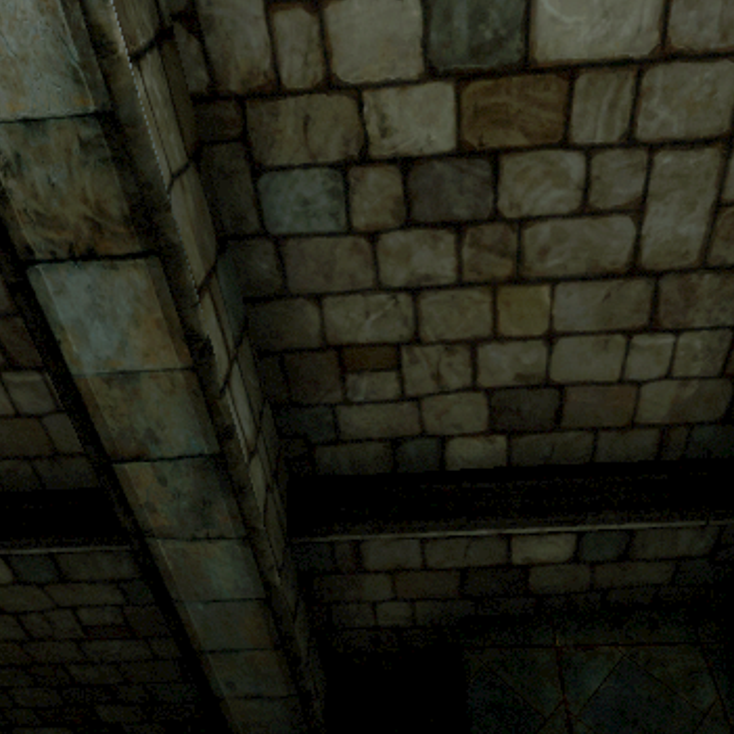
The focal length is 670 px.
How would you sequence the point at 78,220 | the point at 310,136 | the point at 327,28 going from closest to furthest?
1. the point at 78,220
2. the point at 327,28
3. the point at 310,136

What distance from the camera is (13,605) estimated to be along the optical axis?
511 cm

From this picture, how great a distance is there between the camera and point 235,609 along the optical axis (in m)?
4.14

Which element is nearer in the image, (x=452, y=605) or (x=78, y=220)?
(x=78, y=220)

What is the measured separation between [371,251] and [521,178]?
85 centimetres

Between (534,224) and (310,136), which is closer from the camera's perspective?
(310,136)

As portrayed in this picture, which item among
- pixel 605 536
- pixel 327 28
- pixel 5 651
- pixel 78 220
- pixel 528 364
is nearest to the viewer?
pixel 78 220

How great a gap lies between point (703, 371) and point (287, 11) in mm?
2993

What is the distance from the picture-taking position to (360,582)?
15.5 ft

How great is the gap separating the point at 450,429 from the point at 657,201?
6.02ft

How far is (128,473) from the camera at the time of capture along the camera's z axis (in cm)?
350

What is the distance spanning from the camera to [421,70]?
296 cm

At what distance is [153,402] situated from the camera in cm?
321

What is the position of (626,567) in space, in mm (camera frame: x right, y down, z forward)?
(1786, 1371, 4518)

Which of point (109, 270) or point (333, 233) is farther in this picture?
point (333, 233)

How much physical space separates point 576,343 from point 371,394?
4.13 feet

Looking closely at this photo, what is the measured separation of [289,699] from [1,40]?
14.0 ft

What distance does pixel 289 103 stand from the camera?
3077 mm

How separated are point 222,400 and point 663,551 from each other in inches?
123

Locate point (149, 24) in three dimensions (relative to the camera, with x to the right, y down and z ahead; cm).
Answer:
(-86, -137, 269)

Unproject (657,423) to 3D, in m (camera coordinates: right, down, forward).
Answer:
(1.85, 0.35, 4.16)

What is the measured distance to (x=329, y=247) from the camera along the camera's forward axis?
3.52 meters

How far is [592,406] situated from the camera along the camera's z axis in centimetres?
410
